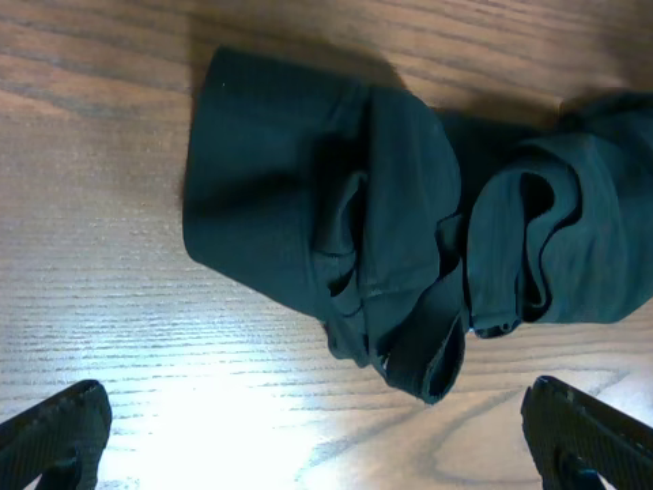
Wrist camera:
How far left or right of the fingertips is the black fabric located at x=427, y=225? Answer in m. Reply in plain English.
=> The horizontal offset in the image from the tool tip to the black fabric located at x=427, y=225 is 0.054 m right.
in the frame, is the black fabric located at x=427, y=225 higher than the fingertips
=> Yes.
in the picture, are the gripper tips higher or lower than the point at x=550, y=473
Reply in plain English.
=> In the picture, the gripper tips appear higher than the point at x=550, y=473.
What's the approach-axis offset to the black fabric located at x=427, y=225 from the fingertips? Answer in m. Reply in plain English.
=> Ignoring sideways offset, the black fabric located at x=427, y=225 is ahead of the fingertips along the approach axis by 0.124 m.
